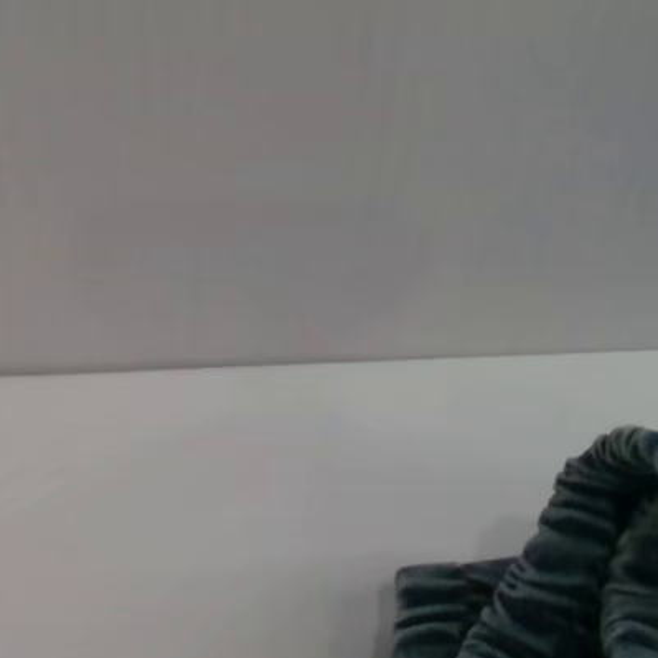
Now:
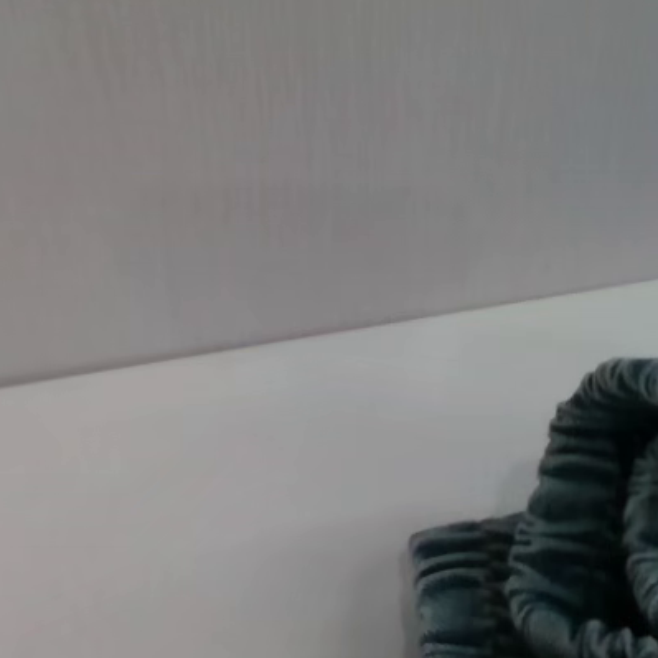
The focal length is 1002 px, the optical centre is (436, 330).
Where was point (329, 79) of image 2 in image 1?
[367, 128]
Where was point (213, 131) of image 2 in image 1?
[253, 160]
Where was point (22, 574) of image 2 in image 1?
[12, 554]
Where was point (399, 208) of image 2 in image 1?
[410, 252]
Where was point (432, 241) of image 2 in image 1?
[435, 286]
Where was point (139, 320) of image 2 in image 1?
[147, 325]
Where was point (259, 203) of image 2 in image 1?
[282, 231]
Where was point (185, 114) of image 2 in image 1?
[230, 141]
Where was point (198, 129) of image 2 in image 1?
[239, 156]
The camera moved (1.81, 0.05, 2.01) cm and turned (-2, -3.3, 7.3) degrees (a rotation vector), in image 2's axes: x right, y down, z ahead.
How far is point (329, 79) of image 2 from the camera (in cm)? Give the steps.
Same point in image 1: (367, 128)
Lens distortion: small
Corrected for the turn = (367, 128) rotated by (2, 3.3, -7.3) degrees = (397, 99)
Shift in x = 397 − 329 = 68 px
Pixels from centre = 397 − 436 = -39 px
Depth = (focal length × move right − pixels from centre × move ahead) / shift = (1002 × 1.81 − (-39) × 2.01) / 68 = (1813.62 − (-78.39)) / 68 = 1892.01 / 68 = 27.8 cm
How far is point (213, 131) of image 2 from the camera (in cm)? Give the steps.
Same point in image 1: (253, 160)
Lens distortion: small
Corrected for the turn = (253, 160) rotated by (2, 3.3, -7.3) degrees = (289, 147)
Shift in x = 289 − 213 = 76 px
Pixels from centre = 289 − 436 = -147 px
Depth = (focal length × move right − pixels from centre × move ahead) / shift = (1002 × 1.81 − (-147) × 2.01) / 76 = (1813.62 − (-295.47)) / 76 = 2109.09 / 76 = 27.8 cm
